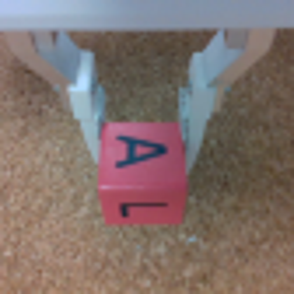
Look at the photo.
Input: Would a 0.08 metres slot accommodate the pink block widthwise?
1. Yes 2. No
Output: 1.
Input: How much distance separates the camera from the pink block?
1. 0.075 metres 2. 0.156 metres
Output: 2.
